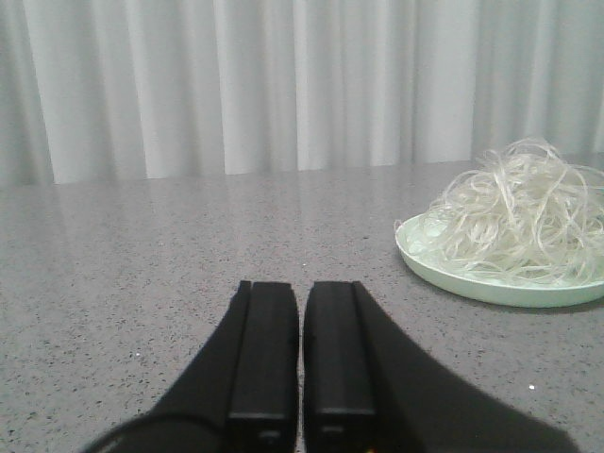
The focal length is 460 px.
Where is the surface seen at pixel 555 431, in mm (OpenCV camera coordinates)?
(33, 30, 61)

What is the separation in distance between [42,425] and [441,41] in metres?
0.747

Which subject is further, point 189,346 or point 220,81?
point 220,81

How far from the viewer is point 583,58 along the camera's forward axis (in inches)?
31.19

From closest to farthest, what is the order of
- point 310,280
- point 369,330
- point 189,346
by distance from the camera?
point 369,330 < point 189,346 < point 310,280

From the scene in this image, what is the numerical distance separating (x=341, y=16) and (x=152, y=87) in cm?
32.4

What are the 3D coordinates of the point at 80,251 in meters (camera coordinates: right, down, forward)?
(-0.231, 0.048, 0.485)

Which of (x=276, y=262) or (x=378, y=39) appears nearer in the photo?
(x=276, y=262)

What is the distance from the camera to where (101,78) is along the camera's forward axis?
0.760 m

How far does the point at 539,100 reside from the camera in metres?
0.796

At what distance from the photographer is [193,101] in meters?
0.781

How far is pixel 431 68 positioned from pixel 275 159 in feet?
1.011

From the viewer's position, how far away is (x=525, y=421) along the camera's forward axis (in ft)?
0.207

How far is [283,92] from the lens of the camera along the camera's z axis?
780mm

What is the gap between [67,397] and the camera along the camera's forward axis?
0.869ft

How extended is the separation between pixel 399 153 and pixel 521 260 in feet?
1.600

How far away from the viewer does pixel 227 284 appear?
39.2 cm

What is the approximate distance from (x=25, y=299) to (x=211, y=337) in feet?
1.200

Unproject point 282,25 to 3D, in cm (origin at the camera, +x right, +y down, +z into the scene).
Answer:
(-3.2, -28.8, 74.5)

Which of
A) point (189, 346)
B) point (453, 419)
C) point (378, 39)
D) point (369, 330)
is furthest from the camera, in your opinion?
point (378, 39)

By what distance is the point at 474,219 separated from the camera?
1.216 feet

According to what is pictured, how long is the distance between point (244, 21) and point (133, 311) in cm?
53.3

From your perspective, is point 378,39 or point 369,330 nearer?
point 369,330
